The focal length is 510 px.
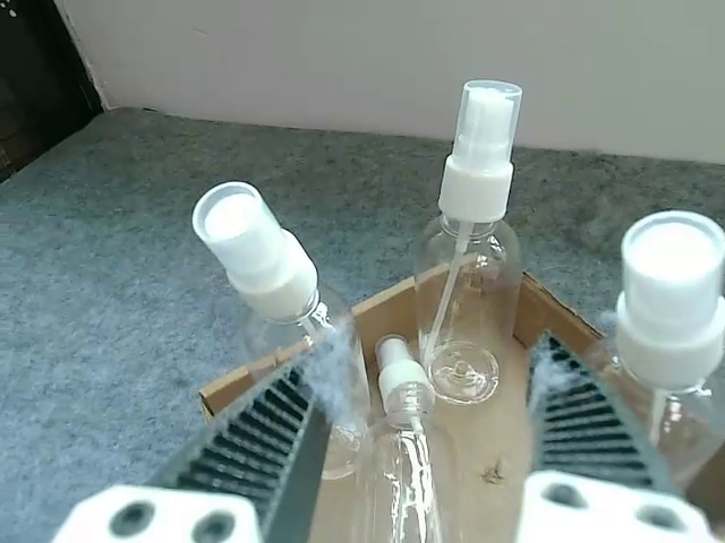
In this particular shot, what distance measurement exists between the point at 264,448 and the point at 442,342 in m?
0.140

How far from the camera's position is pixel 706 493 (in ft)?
0.603

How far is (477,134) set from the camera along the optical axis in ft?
0.522

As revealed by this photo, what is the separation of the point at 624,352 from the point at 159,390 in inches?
8.90

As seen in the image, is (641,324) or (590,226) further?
(590,226)

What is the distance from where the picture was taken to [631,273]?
10.4 centimetres

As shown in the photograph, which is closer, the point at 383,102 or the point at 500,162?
the point at 500,162

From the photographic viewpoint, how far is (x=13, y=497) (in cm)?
23.4

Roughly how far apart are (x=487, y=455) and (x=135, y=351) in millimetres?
197

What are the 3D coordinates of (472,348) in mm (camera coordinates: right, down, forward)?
(49, 35, 225)

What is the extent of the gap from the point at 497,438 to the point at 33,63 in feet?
1.662

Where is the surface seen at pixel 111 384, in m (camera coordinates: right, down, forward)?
(-0.133, 0.061, 0.274)

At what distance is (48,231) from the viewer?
0.378 meters

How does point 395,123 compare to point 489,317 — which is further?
point 395,123

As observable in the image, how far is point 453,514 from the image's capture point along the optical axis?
208mm

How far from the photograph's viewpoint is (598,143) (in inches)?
14.40

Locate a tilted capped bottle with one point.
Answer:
(399, 454)

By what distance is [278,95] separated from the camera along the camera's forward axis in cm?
42.9
